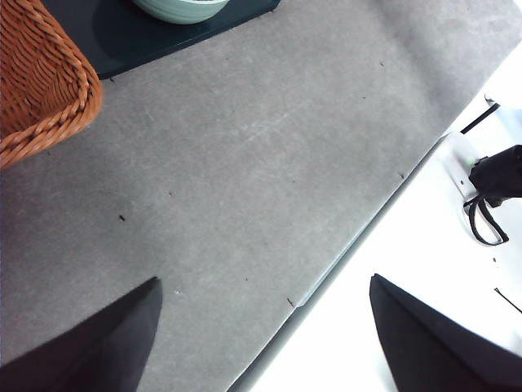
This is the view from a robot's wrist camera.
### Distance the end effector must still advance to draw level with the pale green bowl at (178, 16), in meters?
0.253 meters in the pointing direction.

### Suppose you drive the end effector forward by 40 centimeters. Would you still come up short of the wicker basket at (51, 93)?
No.

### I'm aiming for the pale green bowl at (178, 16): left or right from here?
Left!

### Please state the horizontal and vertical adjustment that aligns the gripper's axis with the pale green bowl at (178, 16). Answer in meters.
You'd move 0.078 meters left and 0.104 meters up.

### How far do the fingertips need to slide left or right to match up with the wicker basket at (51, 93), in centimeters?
15.0 centimeters left, roughly.

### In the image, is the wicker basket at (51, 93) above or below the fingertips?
In the image, the wicker basket at (51, 93) is above the fingertips.

